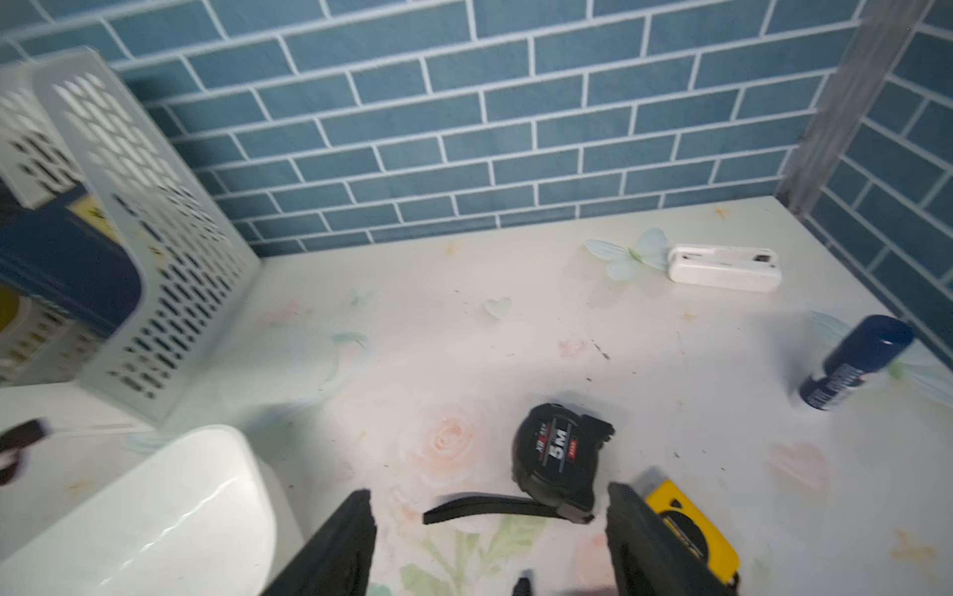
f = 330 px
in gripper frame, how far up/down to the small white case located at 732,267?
1.5in down
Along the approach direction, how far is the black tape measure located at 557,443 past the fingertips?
Approx. 5.0in
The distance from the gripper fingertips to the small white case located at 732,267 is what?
Approx. 15.5in
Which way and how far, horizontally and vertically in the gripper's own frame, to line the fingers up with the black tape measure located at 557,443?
2.2in to the right, 4.5in down
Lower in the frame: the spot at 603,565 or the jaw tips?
The spot at 603,565
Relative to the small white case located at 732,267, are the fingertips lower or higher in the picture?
Lower
